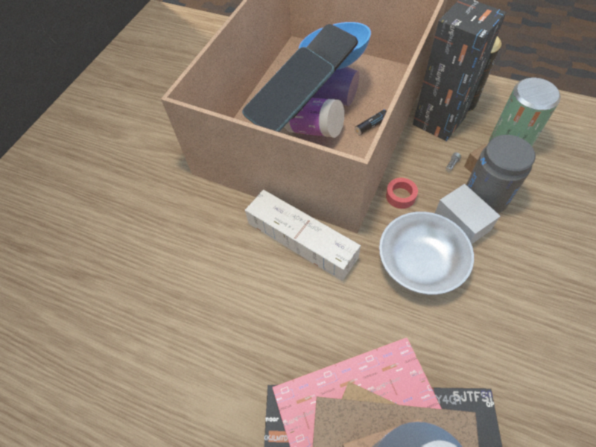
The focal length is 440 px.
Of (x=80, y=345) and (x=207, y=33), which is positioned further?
(x=207, y=33)

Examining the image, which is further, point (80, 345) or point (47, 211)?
point (47, 211)

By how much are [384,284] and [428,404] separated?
7.44 inches

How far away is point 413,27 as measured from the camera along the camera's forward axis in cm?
79.4

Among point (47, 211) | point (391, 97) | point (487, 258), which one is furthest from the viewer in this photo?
point (391, 97)

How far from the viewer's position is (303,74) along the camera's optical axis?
654 millimetres

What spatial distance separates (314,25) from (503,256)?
571 millimetres

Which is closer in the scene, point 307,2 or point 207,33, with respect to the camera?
point 307,2

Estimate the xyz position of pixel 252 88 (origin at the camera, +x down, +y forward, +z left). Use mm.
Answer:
(-258, 837, 87)

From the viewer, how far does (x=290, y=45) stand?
90.9cm

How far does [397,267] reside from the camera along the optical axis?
638mm

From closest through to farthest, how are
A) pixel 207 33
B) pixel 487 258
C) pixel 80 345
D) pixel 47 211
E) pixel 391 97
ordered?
1. pixel 80 345
2. pixel 487 258
3. pixel 47 211
4. pixel 391 97
5. pixel 207 33

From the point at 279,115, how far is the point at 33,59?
0.491 metres

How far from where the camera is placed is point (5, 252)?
688 millimetres

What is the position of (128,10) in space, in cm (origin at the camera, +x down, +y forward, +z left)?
(-46.8, 96.6, 37.3)

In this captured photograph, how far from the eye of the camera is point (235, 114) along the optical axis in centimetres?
80.9

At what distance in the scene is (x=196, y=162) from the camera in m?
0.710

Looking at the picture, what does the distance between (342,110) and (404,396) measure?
460 millimetres

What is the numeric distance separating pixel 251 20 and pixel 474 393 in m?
0.657

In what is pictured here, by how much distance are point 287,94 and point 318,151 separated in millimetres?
147

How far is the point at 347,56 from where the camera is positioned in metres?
0.682

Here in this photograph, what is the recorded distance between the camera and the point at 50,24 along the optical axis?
0.798 meters

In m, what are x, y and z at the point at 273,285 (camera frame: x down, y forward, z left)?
(0.090, 0.638, 0.036)
